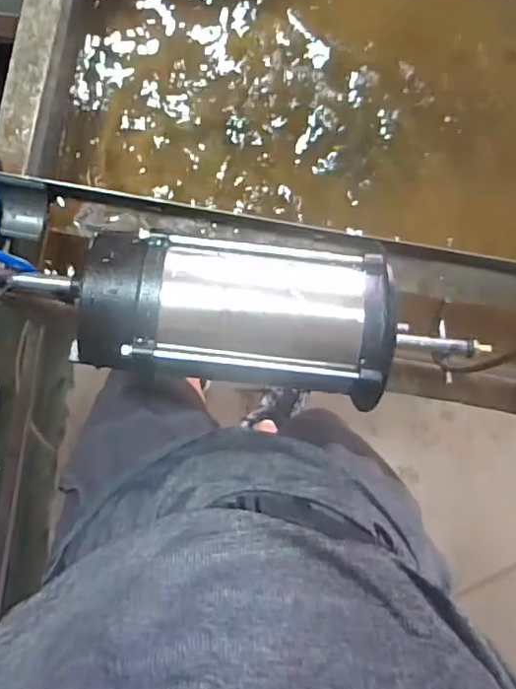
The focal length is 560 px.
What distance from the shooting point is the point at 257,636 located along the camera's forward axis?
33.9 centimetres

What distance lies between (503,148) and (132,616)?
0.721 meters

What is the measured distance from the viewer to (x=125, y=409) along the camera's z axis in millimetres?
651

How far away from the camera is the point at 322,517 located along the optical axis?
46.3cm

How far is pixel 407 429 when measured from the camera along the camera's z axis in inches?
56.49

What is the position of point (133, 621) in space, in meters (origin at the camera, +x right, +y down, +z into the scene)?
(-0.072, 0.148, 0.358)

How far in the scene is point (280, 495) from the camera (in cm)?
45.7

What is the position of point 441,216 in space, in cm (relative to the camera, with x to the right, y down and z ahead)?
(25.9, -18.8, 77.7)

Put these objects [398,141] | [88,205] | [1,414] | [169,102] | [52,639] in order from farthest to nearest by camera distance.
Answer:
[1,414]
[398,141]
[169,102]
[88,205]
[52,639]

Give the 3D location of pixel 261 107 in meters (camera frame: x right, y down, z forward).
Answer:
(0.005, -0.298, 0.646)

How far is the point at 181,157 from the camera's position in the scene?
660 mm

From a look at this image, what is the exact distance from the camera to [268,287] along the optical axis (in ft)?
1.472

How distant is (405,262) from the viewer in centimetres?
60.5

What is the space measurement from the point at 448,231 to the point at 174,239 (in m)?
0.474

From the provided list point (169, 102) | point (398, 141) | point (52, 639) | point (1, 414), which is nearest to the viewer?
point (52, 639)

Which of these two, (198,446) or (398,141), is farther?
(398,141)

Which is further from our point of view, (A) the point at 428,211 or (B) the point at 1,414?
(B) the point at 1,414

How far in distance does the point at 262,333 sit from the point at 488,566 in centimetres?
133.4

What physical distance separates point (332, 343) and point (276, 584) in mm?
169

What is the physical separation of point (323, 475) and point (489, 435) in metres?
1.100

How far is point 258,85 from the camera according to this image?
63.9cm

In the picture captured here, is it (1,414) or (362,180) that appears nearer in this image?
(362,180)

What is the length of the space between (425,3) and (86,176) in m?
0.533
